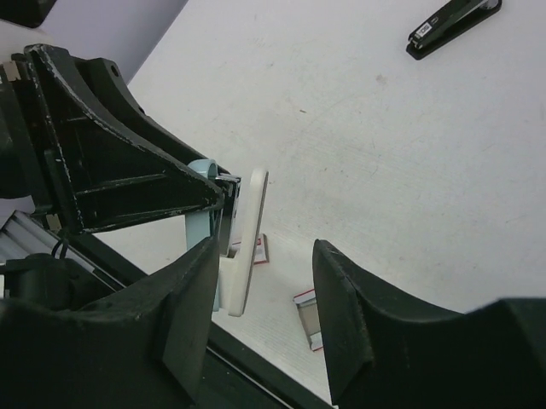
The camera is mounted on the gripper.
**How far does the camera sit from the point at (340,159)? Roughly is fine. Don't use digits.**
forty-nine centimetres

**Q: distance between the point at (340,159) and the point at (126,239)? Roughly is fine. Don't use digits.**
thirty-seven centimetres

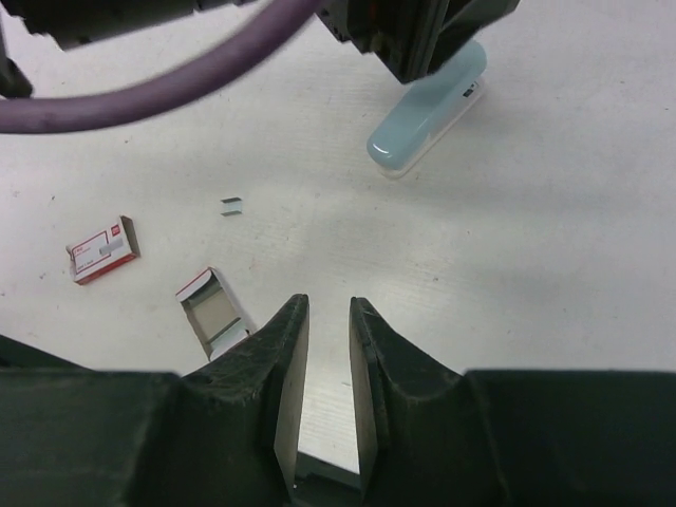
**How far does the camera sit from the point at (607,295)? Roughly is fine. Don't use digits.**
twenty-seven centimetres

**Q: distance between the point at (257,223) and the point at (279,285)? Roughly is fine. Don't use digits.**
six centimetres

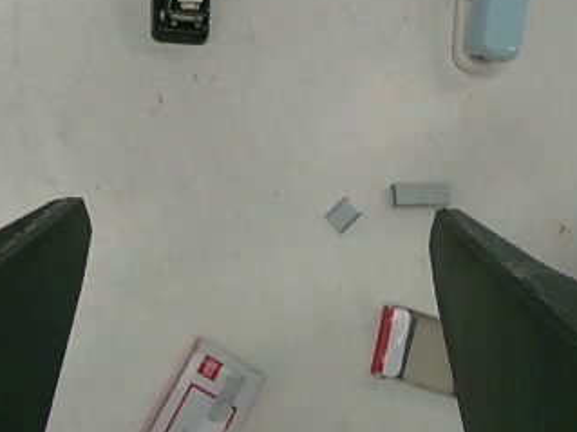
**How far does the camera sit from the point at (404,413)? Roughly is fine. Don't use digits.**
forty centimetres

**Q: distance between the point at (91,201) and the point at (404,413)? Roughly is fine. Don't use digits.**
twenty centimetres

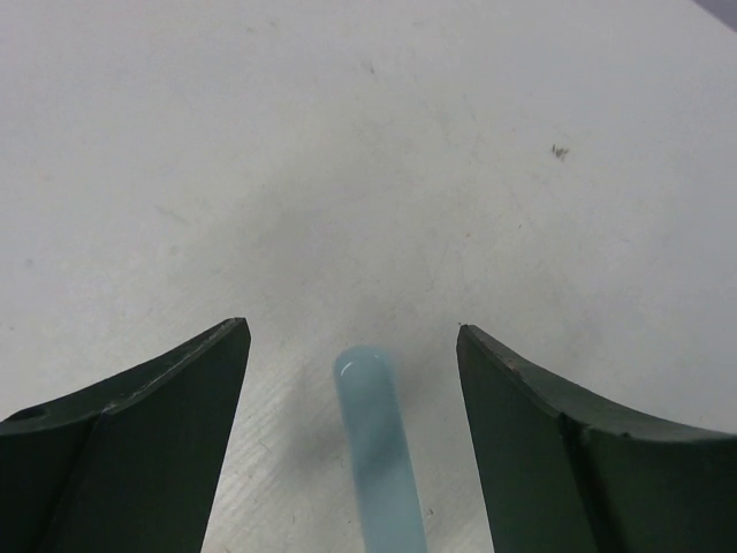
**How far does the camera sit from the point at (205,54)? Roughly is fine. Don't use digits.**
thirty-one centimetres

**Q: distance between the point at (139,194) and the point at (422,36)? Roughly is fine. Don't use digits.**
twenty-two centimetres

